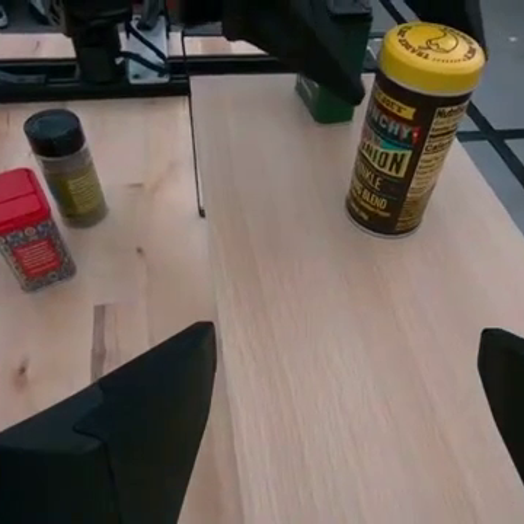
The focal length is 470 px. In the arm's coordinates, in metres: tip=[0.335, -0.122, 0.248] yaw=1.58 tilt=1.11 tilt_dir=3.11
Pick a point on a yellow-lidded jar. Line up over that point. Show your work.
Yellow-lidded jar: pixel (431, 58)
Spot straight below the gripper: (309, 495)
Error right in the image ≈ 0.043 m
Error up in the image ≈ 0.149 m
Image right, in the arm's axes = (cos(yaw), sin(yaw)) = (cos(1.58), sin(1.58)) = (-0.009, 1.000)
Image up, in the arm's axes = (-sin(yaw), cos(yaw)) = (-1.000, -0.009)
Move = error right × image right + error up × image up = 0.043 × (-0.009, 1.000) + 0.149 × (-1.000, -0.009) = (-0.149, 0.042) m
New position = tip + move = (0.335, -0.122) + (-0.149, 0.042) = (0.186, -0.080) m
Length of the move = √((-0.149)² + 0.042²) = 0.155 m
Lined up before moving (within 0.02 m)? 0.155 ≥ 0.02, so no
